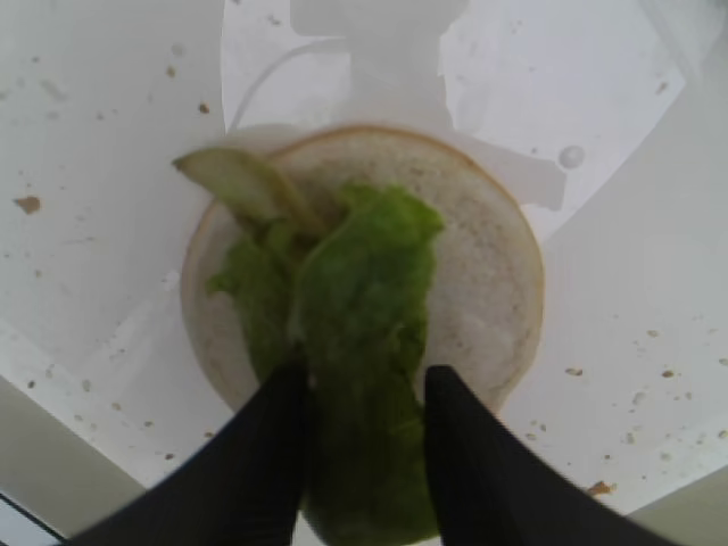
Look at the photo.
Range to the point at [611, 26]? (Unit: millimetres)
128 mm
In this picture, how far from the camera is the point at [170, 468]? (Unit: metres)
0.188 m
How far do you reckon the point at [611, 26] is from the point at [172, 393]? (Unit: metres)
0.157 m
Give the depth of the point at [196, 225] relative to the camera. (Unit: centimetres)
15.0 cm
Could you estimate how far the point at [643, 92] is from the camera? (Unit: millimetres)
133 mm
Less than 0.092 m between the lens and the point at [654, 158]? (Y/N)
N
